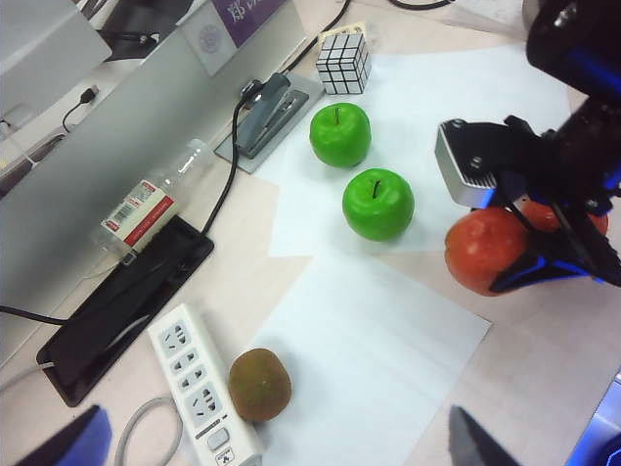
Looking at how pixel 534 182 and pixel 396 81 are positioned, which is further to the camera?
pixel 396 81

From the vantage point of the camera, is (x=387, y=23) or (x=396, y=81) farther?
(x=387, y=23)

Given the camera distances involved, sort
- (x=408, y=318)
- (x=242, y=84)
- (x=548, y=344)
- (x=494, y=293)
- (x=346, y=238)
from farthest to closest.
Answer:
1. (x=242, y=84)
2. (x=346, y=238)
3. (x=408, y=318)
4. (x=548, y=344)
5. (x=494, y=293)

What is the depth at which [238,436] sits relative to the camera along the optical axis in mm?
436

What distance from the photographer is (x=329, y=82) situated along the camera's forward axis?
2.155 feet

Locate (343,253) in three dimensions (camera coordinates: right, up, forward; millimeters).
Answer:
(40, -24, 537)

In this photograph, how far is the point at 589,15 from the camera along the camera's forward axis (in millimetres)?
238

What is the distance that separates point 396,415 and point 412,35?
21.51 inches

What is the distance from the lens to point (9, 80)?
1.945ft

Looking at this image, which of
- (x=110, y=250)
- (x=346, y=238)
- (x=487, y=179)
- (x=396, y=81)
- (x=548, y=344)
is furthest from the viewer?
(x=396, y=81)

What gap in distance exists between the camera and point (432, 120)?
23.28 inches

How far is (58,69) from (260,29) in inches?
11.41

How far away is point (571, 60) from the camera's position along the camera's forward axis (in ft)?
0.823

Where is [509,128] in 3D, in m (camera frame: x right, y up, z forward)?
(0.151, 0.079, 0.337)

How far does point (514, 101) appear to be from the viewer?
56.5 centimetres

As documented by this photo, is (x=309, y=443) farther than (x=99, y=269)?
No

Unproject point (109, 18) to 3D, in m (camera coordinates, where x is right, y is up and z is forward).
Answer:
(-0.394, 0.420, 0.883)

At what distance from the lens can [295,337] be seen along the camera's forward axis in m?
0.504

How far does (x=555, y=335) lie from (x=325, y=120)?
34.8cm

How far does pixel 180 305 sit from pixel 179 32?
1.147 ft

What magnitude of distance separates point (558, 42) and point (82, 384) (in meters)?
0.602

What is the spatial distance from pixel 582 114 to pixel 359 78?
1.246 ft

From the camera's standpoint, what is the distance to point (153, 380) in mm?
536
